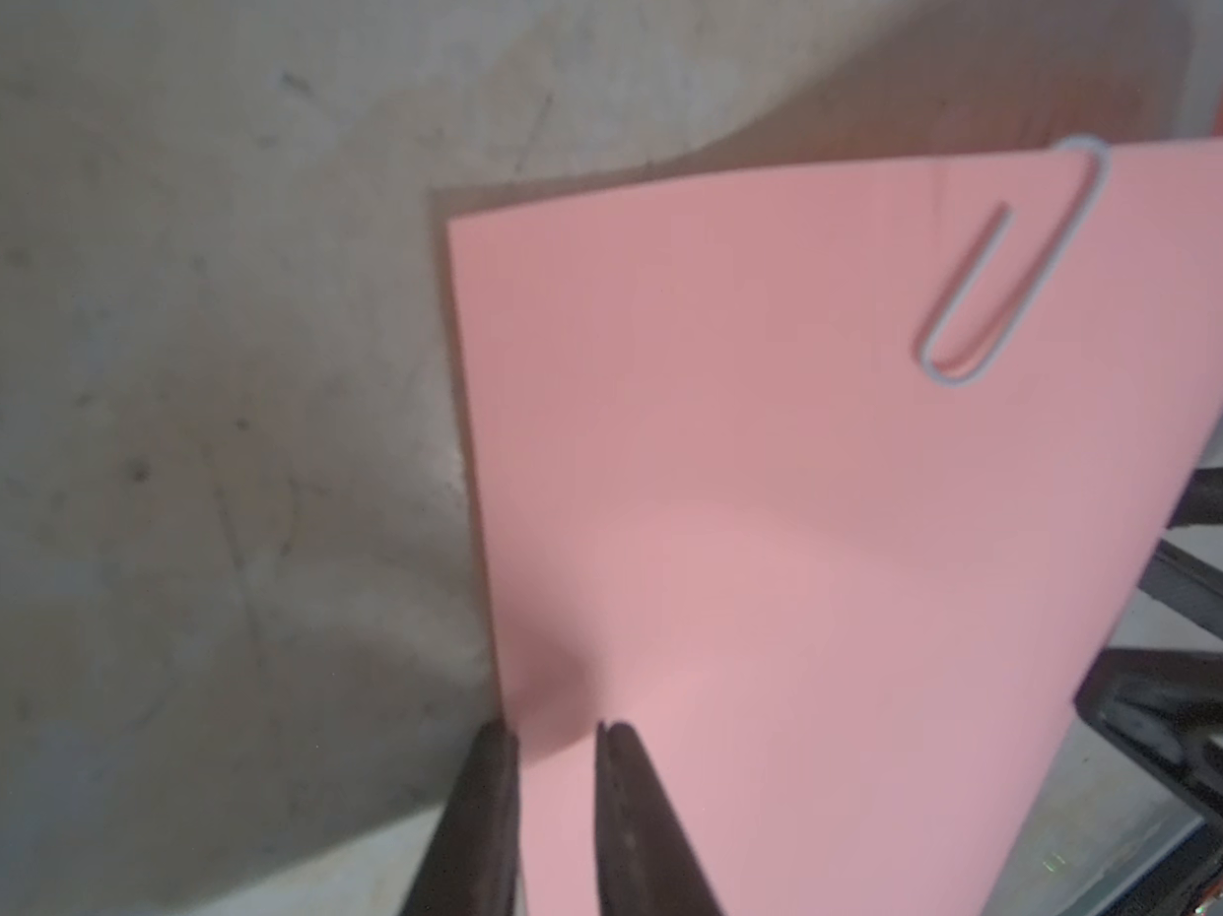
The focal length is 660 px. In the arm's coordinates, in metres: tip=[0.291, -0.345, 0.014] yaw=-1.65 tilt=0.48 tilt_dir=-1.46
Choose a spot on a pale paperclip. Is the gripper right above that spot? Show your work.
Pale paperclip: pixel (1041, 275)
Spot straight below the gripper: (538, 743)
Offset right in the picture ≈ 0.076 m
Offset up in the picture ≈ 0.058 m
Picture right, in the arm's axes = (cos(yaw), sin(yaw)) = (cos(-1.65), sin(-1.65)) = (-0.079, -0.997)
Picture up, in the arm's axes = (-sin(yaw), cos(yaw)) = (0.997, -0.079)
Move = offset right × picture right + offset up × picture up = 0.076 × (-0.079, -0.997) + 0.058 × (0.997, -0.079) = (0.052, -0.080) m
Target = tip + move = (0.291, -0.345) + (0.052, -0.080) = (0.343, -0.425) m
Distance to move = √(0.052² + (-0.080)²) = 0.095 m
Lined up (within 0.02 m)? 0.095 ≥ 0.02, so no
